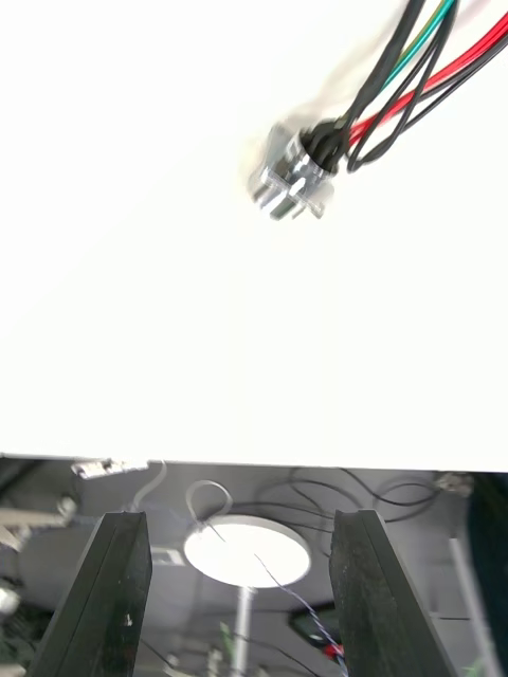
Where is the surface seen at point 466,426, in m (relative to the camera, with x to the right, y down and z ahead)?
(0.130, 0.054, 0.248)

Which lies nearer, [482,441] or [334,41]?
[334,41]

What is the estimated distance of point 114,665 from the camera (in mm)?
72

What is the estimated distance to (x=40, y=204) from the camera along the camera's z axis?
0.644 ft

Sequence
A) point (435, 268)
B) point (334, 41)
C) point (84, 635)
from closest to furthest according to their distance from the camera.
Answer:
point (84, 635) → point (334, 41) → point (435, 268)

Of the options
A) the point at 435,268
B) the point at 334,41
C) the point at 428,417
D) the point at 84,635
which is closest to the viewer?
the point at 84,635

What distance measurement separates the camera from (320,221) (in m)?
0.187

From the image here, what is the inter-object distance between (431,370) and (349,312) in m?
0.059

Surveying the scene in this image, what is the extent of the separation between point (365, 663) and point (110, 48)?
20.3 centimetres

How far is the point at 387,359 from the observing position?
8.89 inches

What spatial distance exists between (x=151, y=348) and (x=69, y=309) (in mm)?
50

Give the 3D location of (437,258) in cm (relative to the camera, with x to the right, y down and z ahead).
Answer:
(8.6, -3.6, 19.0)

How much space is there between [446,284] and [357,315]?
44mm

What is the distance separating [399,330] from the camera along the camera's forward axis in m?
0.215

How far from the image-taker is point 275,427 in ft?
0.872

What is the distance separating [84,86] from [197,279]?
3.71 inches

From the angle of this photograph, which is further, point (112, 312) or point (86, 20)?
point (112, 312)

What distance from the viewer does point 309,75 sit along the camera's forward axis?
6.12 inches

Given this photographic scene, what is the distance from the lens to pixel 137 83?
6.42 inches

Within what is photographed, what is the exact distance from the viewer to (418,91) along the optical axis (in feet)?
0.468

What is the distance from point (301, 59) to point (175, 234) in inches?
3.51

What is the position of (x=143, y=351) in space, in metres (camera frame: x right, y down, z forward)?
(-0.062, 0.009, 0.242)

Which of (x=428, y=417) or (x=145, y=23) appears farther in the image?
(x=428, y=417)
